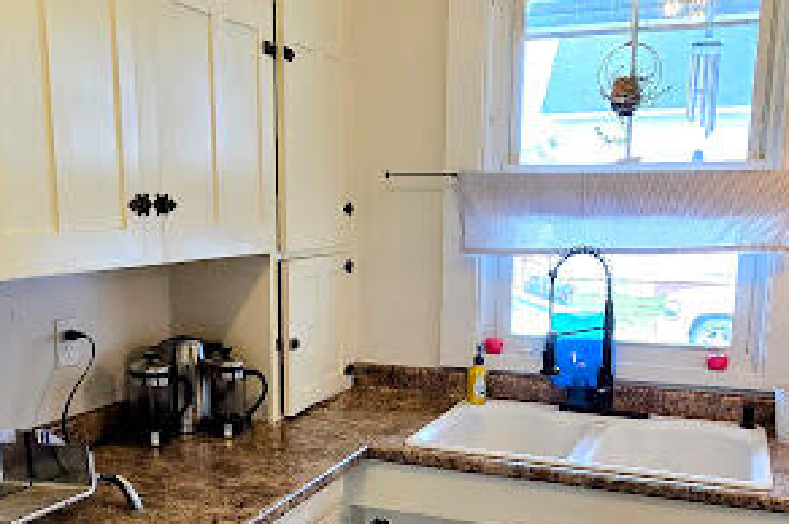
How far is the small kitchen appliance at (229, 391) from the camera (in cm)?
236.7
